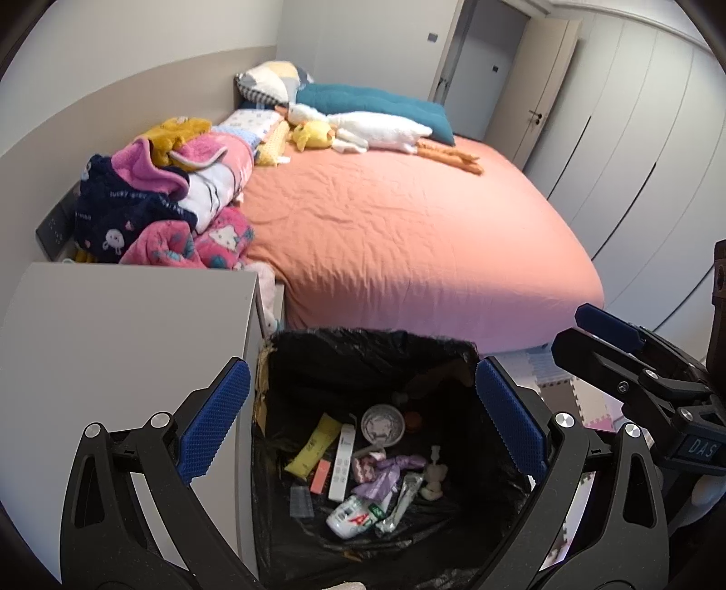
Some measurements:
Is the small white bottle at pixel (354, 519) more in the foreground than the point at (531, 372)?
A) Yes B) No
A) Yes
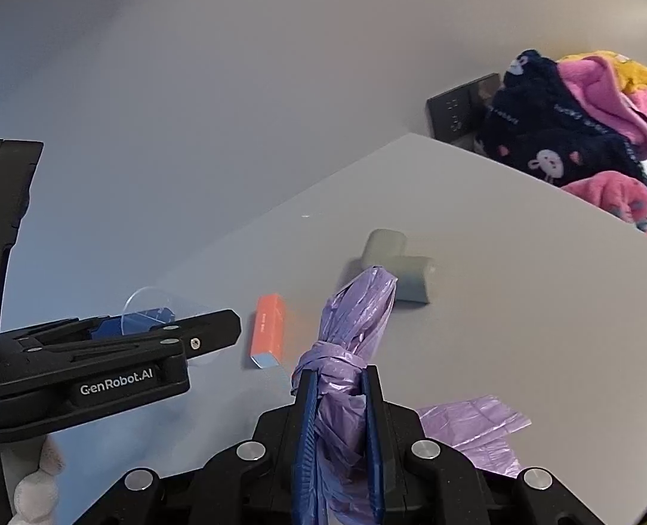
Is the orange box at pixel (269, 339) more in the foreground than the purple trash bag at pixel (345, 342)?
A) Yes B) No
B) No
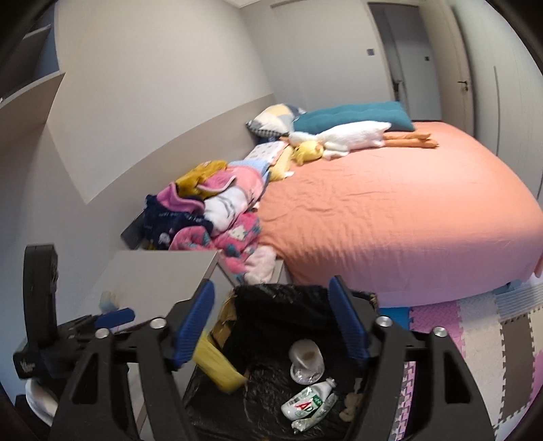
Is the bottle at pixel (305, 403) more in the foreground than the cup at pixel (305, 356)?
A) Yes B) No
A) Yes
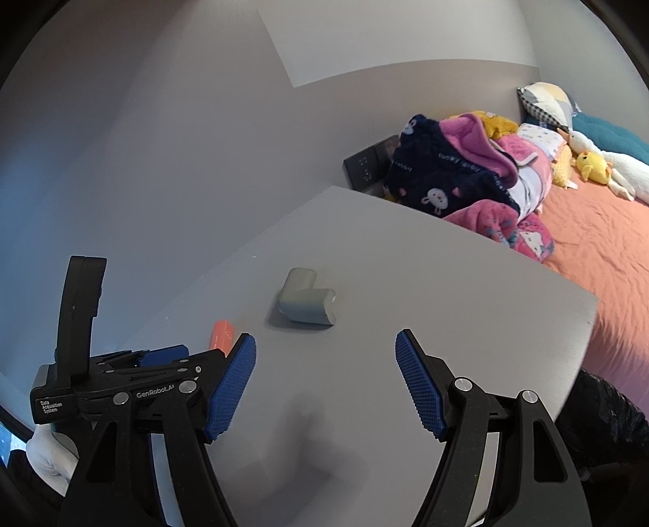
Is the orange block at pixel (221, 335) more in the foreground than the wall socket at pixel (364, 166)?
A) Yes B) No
A) Yes
